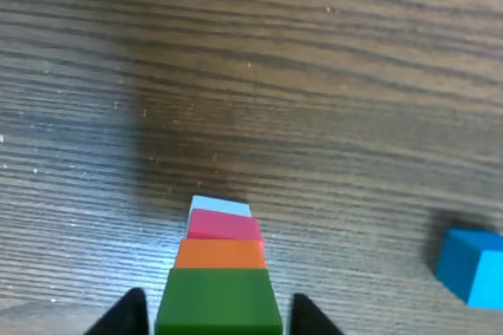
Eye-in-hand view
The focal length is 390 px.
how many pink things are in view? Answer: There's one pink block.
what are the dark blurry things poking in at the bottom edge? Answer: The gripper's fingertips
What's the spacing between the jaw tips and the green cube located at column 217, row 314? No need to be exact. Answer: 2 cm
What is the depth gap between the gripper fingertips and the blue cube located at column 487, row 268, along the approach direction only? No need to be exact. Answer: 5 cm
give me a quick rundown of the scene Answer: A wrist-camera view looks down on a dark wood-grain surface. Green, orange, pink and light blue blocks are lined up at the bottom centre, apparently stacked, with black gripper tips on either side. A separate blue block sits near the right edge.
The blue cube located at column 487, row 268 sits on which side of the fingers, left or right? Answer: right
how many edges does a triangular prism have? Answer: A triangular prism has nine edges.
